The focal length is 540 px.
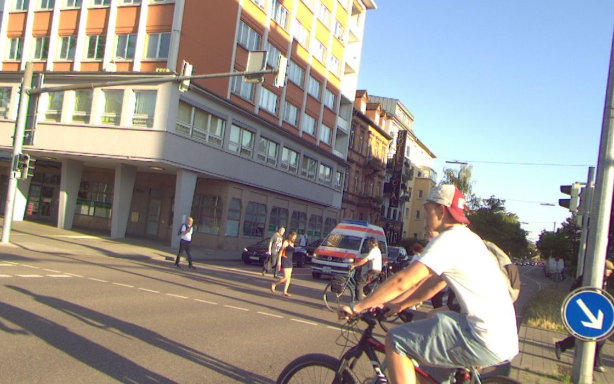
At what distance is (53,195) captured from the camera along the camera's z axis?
38.0m

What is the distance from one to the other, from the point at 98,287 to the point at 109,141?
1844 centimetres

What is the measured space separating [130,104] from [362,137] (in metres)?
30.9

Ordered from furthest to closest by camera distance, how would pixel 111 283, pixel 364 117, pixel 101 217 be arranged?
pixel 364 117, pixel 101 217, pixel 111 283

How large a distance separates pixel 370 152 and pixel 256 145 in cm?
2485

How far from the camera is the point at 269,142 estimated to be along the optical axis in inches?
1421

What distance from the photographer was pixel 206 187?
1294 inches

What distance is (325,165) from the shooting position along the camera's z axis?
44.6m

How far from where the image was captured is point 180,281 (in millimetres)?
13760

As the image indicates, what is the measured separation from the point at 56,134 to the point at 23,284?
2164cm

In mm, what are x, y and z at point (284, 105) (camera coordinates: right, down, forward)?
(-1588, -5758, 37844)

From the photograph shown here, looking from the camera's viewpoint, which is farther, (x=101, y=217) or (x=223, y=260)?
(x=101, y=217)

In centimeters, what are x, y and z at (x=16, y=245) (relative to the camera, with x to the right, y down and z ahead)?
(-1026, 181, 1886)

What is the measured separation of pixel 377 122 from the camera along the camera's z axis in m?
59.2

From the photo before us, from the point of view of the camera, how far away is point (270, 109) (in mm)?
36574

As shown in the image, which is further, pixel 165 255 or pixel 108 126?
pixel 108 126

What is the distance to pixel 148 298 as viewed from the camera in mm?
9682

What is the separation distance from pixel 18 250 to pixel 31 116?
16.6ft

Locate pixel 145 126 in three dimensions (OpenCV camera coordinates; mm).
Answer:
(-7978, -3052, 26705)

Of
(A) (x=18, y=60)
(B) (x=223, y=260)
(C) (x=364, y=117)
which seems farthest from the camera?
(C) (x=364, y=117)

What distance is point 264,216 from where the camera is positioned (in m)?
36.8

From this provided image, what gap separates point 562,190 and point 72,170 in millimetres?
28138

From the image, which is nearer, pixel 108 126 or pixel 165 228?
pixel 108 126
